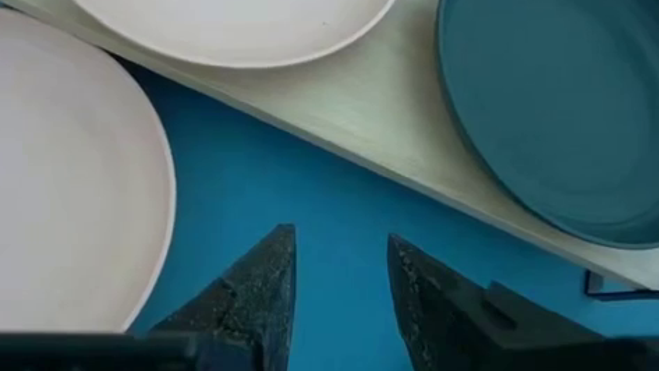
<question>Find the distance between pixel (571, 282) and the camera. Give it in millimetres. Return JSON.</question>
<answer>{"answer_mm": 309}</answer>
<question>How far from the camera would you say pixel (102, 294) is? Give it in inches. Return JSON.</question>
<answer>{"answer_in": 8.2}</answer>
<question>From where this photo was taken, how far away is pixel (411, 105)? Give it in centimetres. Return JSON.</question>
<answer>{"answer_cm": 25.3}</answer>
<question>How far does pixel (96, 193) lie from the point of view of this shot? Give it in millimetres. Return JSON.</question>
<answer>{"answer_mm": 225}</answer>
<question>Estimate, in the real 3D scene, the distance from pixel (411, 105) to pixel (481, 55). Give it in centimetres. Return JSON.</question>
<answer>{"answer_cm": 5.4}</answer>
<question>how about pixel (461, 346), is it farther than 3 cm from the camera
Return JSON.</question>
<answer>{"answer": true}</answer>
